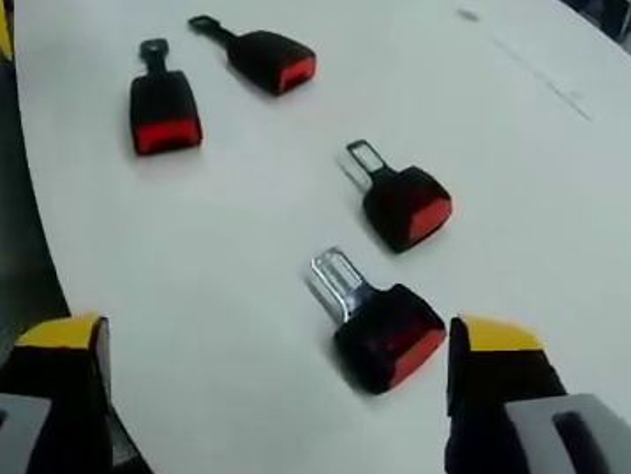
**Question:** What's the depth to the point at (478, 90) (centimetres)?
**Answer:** about 40 cm

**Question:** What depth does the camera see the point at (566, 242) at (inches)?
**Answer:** about 12 in

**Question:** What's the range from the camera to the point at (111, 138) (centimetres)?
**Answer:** about 26 cm

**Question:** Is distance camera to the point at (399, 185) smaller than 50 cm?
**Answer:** yes

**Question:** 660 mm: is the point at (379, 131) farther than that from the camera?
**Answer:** no

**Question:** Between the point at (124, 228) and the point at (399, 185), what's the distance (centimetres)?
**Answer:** about 19 cm

